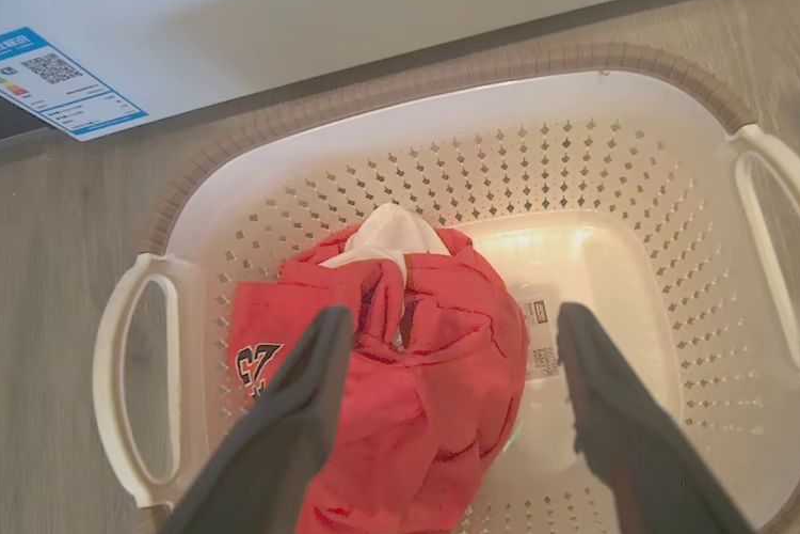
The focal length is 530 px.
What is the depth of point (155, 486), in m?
0.222
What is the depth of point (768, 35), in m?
0.397
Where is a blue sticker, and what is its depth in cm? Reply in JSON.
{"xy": [45, 81], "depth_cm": 35.6}
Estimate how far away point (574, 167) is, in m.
0.319
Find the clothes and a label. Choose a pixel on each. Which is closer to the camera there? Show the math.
Clothes: pixel (421, 389), depth ≈ 22.6 cm
Label: pixel (540, 338), depth ≈ 34.9 cm
Comparison: 22.6 < 34.9
Closer to the camera: clothes
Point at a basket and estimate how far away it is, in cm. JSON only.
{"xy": [558, 154], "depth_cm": 30.8}
